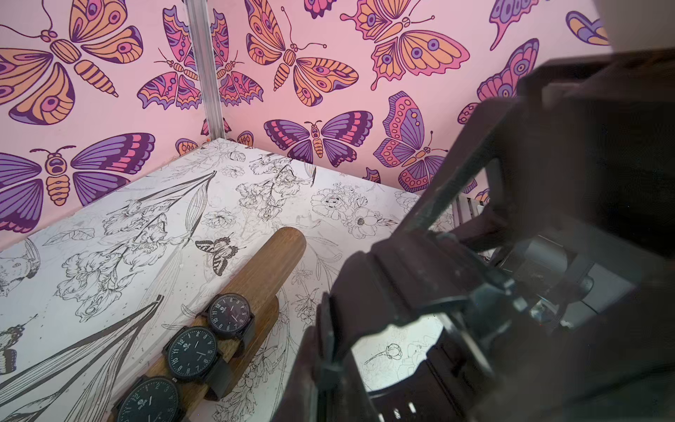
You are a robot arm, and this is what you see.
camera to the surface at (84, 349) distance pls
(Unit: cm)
28.3
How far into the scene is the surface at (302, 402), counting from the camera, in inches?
2.4
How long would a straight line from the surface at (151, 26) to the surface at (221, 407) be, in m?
0.715
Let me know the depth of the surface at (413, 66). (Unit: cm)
50.9
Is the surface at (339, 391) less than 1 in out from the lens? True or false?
False.
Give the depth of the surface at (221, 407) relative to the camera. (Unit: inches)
10.1
